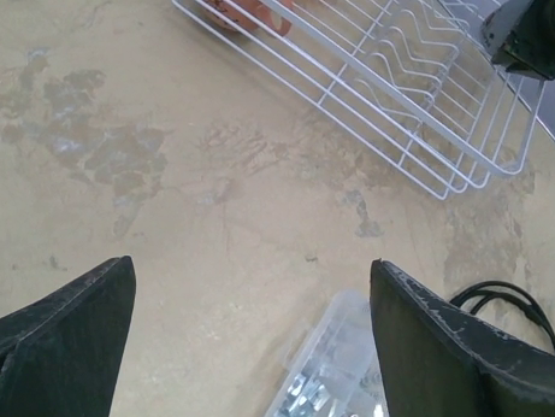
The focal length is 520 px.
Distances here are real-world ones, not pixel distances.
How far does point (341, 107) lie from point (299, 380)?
306mm

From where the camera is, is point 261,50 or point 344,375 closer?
point 344,375

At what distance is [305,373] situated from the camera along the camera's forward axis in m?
0.441

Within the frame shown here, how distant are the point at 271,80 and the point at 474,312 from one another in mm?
329

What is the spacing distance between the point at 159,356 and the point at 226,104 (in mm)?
259

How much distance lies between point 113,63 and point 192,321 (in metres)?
0.265

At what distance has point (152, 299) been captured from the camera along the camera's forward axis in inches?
17.05

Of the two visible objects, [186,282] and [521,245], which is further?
[521,245]

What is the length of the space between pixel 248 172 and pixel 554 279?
38.4 cm

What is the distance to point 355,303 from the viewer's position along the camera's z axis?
0.455 meters

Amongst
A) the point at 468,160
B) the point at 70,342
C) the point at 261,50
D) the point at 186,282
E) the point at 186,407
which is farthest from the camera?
the point at 468,160

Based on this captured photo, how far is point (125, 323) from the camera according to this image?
0.143m

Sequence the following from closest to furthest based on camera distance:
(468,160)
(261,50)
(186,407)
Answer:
(186,407) < (261,50) < (468,160)

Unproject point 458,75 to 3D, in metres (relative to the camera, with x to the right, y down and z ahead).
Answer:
(0.243, -0.179, 0.690)

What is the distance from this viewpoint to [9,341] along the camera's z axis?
8.8 cm

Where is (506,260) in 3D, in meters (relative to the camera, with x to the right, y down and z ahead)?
(0.261, 0.059, 0.595)

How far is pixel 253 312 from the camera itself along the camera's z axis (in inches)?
18.13

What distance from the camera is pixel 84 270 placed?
0.423 meters

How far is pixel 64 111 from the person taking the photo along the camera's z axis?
46.9cm

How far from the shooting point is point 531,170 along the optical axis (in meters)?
0.672

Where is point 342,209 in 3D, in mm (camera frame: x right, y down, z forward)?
(67, 0, 540)

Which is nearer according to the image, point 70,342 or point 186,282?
point 70,342

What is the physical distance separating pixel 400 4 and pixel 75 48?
17.50 inches
